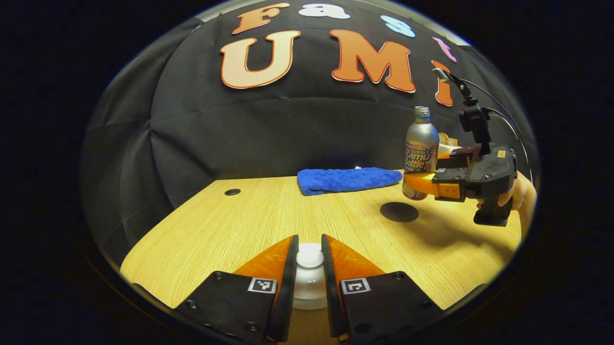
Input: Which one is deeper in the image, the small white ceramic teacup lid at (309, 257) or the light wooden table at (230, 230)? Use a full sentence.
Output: Between the light wooden table at (230, 230) and the small white ceramic teacup lid at (309, 257), the greater distance from the camera belongs to the light wooden table.
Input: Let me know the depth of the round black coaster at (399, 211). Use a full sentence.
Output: The round black coaster at (399, 211) is at a depth of 11.8 inches.
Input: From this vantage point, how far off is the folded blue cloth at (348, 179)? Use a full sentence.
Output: The camera is separated from the folded blue cloth at (348, 179) by 18.5 inches.
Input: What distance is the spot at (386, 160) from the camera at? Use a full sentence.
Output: The estimated depth of the spot at (386, 160) from the camera is 23.0 inches.
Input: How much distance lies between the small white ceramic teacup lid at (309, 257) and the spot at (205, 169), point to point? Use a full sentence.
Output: The small white ceramic teacup lid at (309, 257) and the spot at (205, 169) sit about 24.8 inches from each other.
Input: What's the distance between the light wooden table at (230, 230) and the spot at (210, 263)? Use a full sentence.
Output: As the crow flies, the light wooden table at (230, 230) to the spot at (210, 263) is 4.2 inches.
